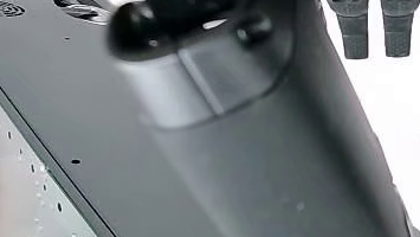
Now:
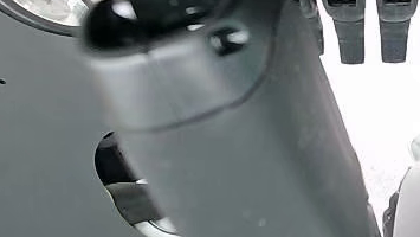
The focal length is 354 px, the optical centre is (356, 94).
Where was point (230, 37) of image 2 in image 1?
moved
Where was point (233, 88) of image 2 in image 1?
moved
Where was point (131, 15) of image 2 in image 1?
on the gripper
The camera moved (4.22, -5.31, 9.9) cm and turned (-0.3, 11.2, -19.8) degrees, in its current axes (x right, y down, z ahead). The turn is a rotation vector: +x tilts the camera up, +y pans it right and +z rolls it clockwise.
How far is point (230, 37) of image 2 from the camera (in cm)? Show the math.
Same point in image 1: it moved, so can't triangulate
Estimated depth: about 5.1 cm
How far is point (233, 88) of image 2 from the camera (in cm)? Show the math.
Same point in image 1: it moved, so can't triangulate
Estimated depth: about 5.1 cm
